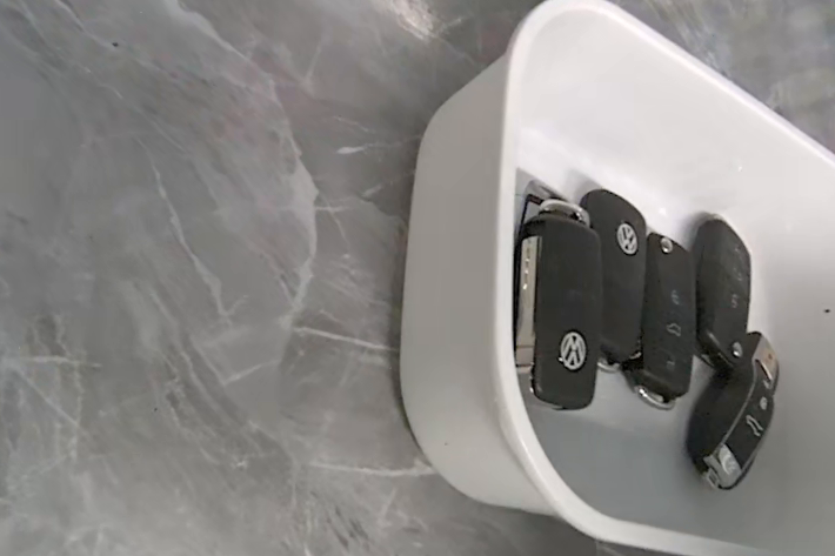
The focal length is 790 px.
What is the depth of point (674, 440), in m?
0.337
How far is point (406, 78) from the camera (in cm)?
29.7
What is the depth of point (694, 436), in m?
0.340
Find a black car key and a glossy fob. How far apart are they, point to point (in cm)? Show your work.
Black car key: pixel (733, 415), depth ~ 33.5 cm
Glossy fob: pixel (662, 366), depth ~ 31.8 cm
Gap in the image plane ~ 4.2 cm
Depth gap = 33.5 - 31.8 = 1.7 cm
Distance = sqrt(gap in the image plane**2 + depth gap**2) = sqrt(4.2**2 + 1.7**2) = 4.5 cm
